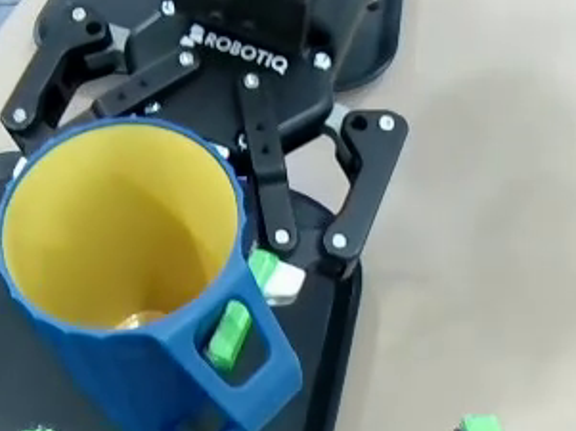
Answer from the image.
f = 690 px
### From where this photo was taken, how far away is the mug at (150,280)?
Around 0.282 meters

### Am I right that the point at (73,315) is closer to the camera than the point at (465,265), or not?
Yes

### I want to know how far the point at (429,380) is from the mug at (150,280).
Around 0.151 meters

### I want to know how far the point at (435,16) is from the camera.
Around 0.510 meters

